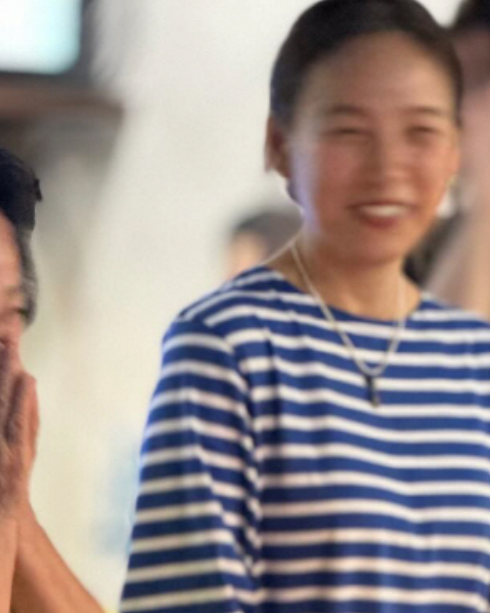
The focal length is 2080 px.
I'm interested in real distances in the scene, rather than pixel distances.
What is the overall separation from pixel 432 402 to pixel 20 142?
2759mm

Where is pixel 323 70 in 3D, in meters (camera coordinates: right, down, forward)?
(0.08, -0.24, 2.11)

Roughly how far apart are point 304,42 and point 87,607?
70 centimetres

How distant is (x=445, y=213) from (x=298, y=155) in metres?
0.57

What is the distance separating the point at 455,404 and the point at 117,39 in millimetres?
2719

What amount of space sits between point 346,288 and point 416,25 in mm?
275

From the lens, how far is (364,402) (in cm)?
207

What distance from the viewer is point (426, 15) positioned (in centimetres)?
215

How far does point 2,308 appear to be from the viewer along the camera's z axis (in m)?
1.65

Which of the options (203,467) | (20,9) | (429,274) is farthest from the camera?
(20,9)

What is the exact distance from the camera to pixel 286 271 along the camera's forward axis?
211cm

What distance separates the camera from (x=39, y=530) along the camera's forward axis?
5.51ft

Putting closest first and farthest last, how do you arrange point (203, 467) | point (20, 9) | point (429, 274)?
point (203, 467), point (429, 274), point (20, 9)

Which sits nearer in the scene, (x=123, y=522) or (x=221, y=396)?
(x=221, y=396)

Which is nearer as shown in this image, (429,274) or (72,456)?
(429,274)

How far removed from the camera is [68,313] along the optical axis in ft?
15.4

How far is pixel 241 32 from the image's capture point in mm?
4647

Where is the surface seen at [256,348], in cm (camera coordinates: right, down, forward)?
(1, 4, 203)

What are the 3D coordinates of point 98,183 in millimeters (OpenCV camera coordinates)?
(-330, -276, 4735)

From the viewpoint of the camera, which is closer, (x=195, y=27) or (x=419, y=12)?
(x=419, y=12)

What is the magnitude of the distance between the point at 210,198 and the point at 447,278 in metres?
2.01

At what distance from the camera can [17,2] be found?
444cm

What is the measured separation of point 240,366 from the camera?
79.7 inches
